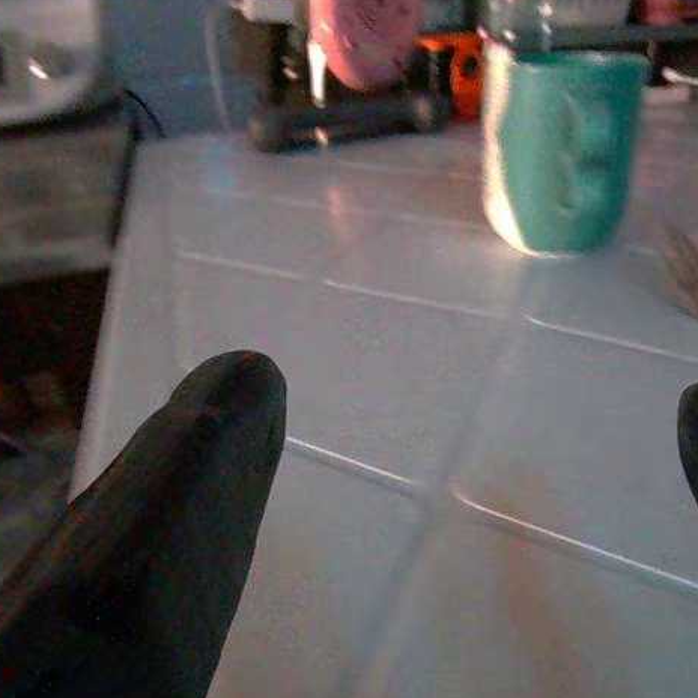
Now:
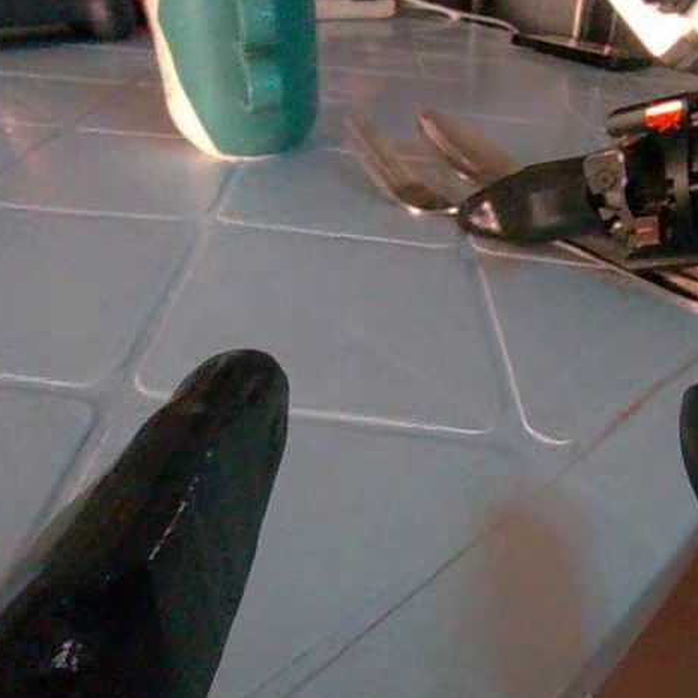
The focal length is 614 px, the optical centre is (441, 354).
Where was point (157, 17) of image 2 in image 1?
[495, 131]
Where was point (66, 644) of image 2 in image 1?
on the gripper
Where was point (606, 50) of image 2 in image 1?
out of view
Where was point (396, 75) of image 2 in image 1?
[694, 167]
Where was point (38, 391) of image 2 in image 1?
[371, 483]
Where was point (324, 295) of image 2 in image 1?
[637, 420]
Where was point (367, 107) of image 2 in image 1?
[667, 203]
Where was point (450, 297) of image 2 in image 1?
out of view
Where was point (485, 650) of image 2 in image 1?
out of view
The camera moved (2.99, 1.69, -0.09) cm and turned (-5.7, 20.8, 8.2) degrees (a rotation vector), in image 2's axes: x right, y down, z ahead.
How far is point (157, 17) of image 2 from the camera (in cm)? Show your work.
Same point in image 1: (495, 131)
Lens distortion: small
With the camera's turn undone = (495, 131) rotated by (5.7, -20.8, -8.2) degrees = (224, 57)
Disparity in x = 224 − 157 = 67 px
Pixels from centre = 224 − 441 = -217 px
Depth = (focal length × move right − pixels from centre × move ahead) / disparity = (614 × 2.99 − (-217) × (-0.09)) / 67 = (1835.86 − 19.53) / 67 = 1816.33 / 67 = 27.1 cm
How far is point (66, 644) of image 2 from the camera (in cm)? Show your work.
Same point in image 1: it moves with the camera, so can't triangulate
Depth by eye ≈ 5.3 cm
